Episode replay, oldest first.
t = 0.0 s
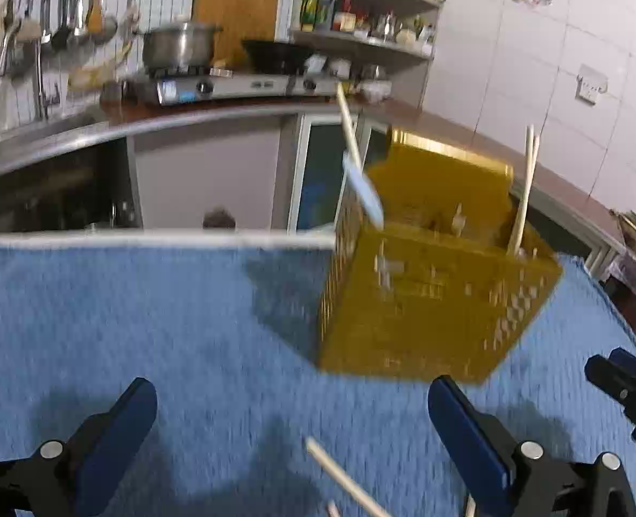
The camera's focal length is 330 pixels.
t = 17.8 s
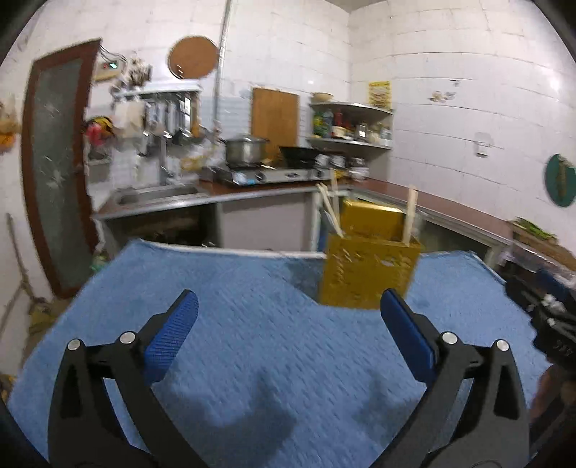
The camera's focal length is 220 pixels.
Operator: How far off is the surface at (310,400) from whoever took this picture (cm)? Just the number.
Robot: 19.6
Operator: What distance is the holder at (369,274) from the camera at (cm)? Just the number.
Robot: 32.6
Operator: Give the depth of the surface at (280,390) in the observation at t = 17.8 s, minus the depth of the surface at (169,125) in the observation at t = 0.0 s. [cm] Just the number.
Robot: -57.0
